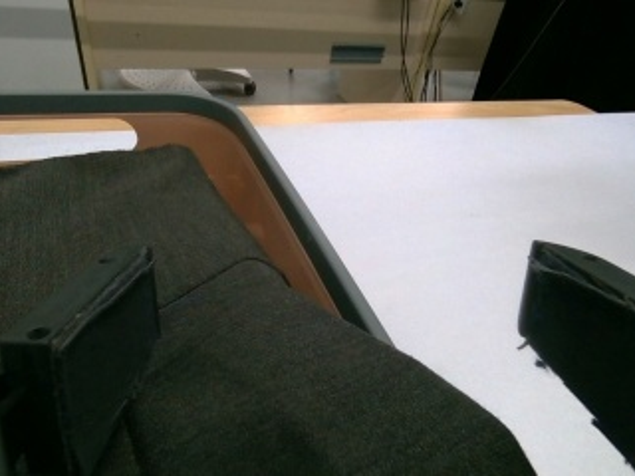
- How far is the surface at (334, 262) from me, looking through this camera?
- ~0.143 m.
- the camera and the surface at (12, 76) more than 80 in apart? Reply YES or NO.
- NO.
